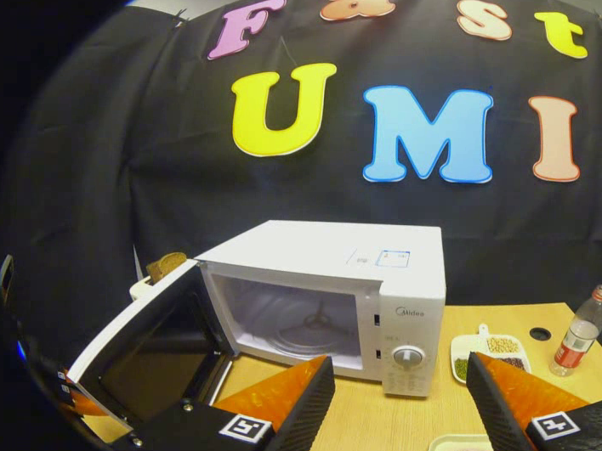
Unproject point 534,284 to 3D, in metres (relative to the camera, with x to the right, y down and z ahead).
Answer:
(0.636, 0.188, 0.530)

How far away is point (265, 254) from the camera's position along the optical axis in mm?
456

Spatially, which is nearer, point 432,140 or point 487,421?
point 487,421

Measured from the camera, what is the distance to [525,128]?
47.7 cm

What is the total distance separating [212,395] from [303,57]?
36.08 inches

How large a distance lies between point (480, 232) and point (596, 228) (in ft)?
1.252

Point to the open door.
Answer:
(143, 349)

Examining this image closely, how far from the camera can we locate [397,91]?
23.03 inches

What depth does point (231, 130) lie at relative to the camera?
0.737m

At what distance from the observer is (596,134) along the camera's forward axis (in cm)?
36.8

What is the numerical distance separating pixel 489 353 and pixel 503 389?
17.55 inches

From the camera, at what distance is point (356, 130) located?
0.643 m

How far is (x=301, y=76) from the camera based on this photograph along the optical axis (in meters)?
0.658

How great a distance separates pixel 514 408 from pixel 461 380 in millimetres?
401

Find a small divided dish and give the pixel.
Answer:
[489,352]

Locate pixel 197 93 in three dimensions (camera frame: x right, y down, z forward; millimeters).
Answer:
(-392, -484, 770)

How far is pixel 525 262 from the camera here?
53.5cm

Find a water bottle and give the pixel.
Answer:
[576, 341]

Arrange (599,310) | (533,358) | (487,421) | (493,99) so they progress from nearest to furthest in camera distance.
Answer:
(487,421) < (599,310) < (533,358) < (493,99)

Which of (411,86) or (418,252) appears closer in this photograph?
(418,252)
